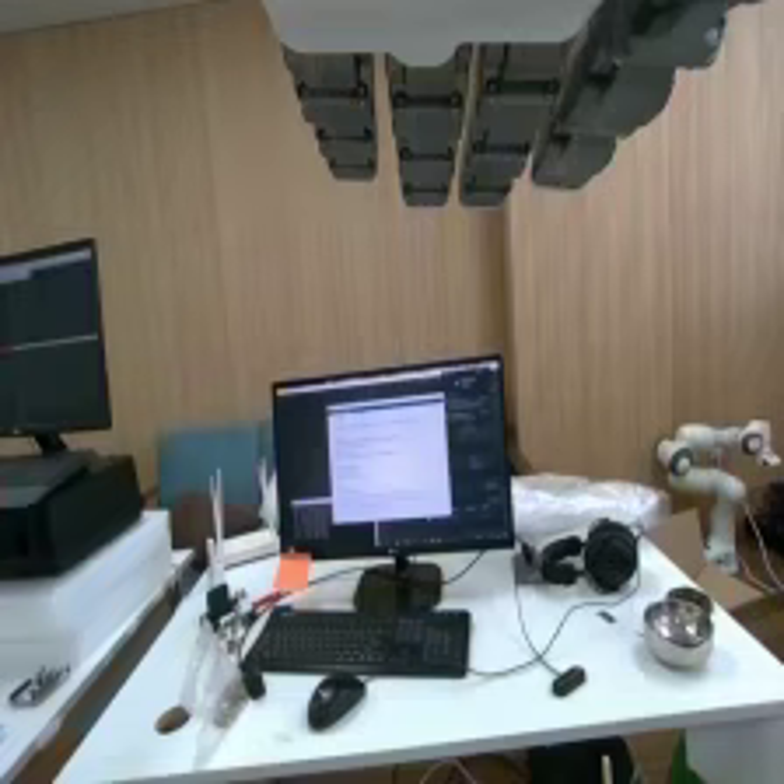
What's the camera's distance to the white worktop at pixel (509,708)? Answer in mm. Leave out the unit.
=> 784
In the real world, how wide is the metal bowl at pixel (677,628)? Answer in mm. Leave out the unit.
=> 103
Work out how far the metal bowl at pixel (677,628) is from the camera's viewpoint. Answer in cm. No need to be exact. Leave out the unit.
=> 84
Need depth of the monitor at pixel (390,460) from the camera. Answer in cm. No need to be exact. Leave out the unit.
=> 111
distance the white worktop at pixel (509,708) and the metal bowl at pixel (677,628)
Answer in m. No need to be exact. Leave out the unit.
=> 0.32
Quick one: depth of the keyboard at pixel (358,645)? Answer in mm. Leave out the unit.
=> 949
